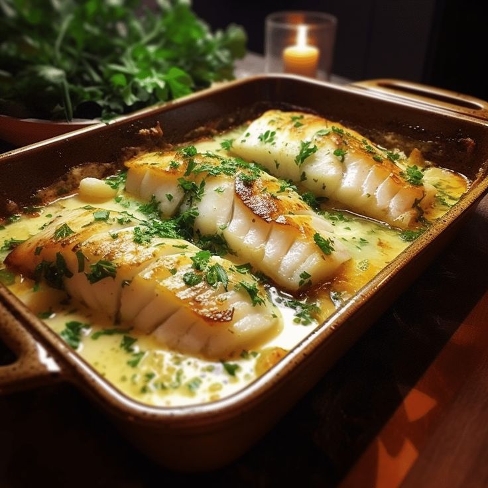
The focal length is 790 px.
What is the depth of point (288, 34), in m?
0.87
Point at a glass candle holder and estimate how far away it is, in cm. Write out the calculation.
Pixel: (300, 43)
Edges: (265, 40), (333, 46)
Size in the image = sqrt((333 - 265)**2 + (46 - 40)**2) = 68 px
Physical size ~ 7.6 cm
Distance from the camera = focal length * physical size / size in the image = 790 * 7.6 / 68 = 88.3 cm
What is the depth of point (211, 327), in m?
0.42
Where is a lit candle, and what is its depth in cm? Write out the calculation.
Pixel: (301, 56)
Edges: (300, 25), (302, 75)
Size in the image = sqrt((302 - 300)**2 + (75 - 25)**2) = 50 px
Physical size ~ 5.4 cm
Distance from the camera = focal length * physical size / size in the image = 790 * 5.4 / 50 = 85.3 cm
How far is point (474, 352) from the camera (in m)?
0.46
